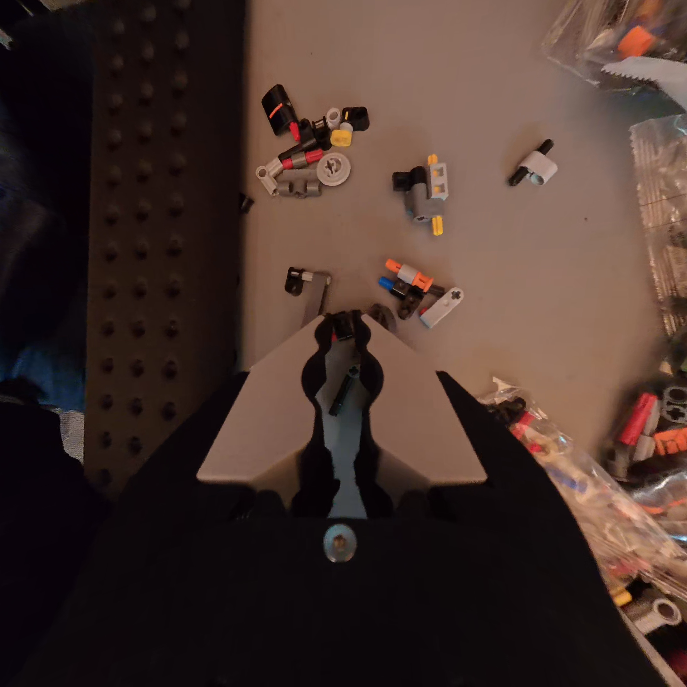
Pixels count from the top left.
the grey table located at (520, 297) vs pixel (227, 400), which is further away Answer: The grey table located at (520, 297)
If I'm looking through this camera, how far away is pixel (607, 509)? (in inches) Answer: 4.7 inches
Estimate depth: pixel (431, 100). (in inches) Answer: 6.1 inches
